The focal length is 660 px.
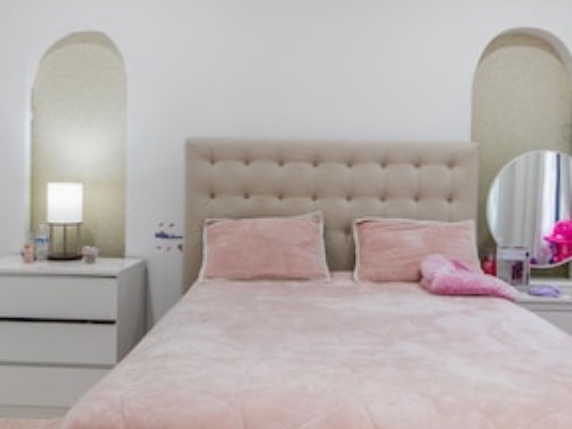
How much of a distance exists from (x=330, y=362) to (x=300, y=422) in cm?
35

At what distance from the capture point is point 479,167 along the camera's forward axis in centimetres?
367

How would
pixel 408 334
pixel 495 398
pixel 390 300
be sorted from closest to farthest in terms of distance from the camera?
pixel 495 398
pixel 408 334
pixel 390 300

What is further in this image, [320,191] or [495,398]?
[320,191]

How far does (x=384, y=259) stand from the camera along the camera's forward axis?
3.19 meters

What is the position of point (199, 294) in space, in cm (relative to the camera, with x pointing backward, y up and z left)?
(-277, -34, 36)

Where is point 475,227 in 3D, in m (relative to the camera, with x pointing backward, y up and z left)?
(-3.56, -0.07, -1.02)

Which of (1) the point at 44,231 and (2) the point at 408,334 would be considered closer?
(2) the point at 408,334

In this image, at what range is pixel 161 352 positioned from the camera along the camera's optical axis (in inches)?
72.2

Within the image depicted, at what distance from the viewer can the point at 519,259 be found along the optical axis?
344 centimetres

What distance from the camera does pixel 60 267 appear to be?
10.7ft

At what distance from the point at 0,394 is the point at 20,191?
1115 millimetres

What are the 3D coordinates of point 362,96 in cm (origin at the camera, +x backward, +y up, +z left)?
(-360, 65, -42)

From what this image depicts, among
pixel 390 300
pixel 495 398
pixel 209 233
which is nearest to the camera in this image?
pixel 495 398

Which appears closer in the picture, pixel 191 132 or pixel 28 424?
pixel 28 424

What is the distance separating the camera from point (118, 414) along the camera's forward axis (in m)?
1.44

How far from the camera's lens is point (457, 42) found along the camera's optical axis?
11.7 feet

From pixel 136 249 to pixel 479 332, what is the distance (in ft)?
6.92

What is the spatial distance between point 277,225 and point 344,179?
472mm

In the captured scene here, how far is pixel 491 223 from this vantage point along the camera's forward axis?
3.66 meters

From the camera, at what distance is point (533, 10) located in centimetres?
357

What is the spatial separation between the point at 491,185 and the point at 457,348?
6.28 feet

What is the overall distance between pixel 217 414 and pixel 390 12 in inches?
108
